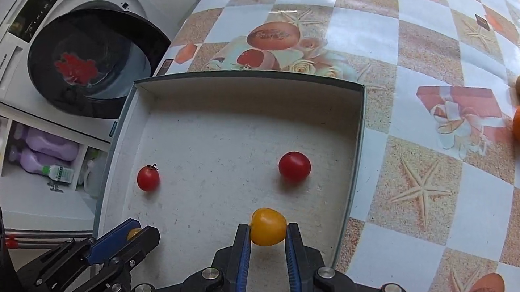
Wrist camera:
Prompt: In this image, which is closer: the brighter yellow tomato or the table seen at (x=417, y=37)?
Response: The brighter yellow tomato.

